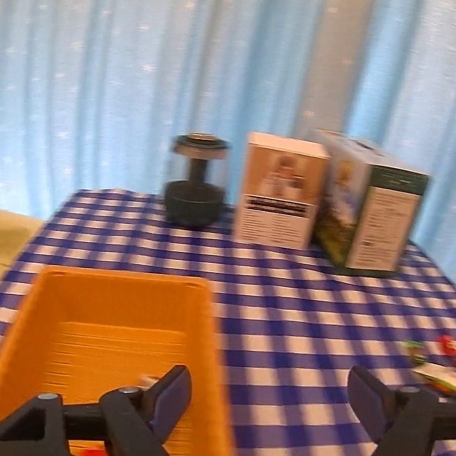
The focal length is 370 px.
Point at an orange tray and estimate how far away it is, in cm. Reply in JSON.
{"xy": [32, 325], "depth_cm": 33.0}
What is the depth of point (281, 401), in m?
0.393
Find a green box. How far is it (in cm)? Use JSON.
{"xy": [372, 213], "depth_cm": 58.5}
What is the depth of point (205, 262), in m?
0.592
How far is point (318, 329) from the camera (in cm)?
50.7
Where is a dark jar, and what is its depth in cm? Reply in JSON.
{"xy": [197, 187], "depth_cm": 67.1}
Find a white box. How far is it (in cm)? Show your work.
Position in the image: (277, 196)
Endpoints: (242, 185), (320, 198)
Apparent size = √((320 - 242)² + (198 - 185)²) = 79 px
Real size ≈ 13.9 cm
Depth = focal length · real size / apparent size = 370 · 13.9 / 79 = 65.1 cm
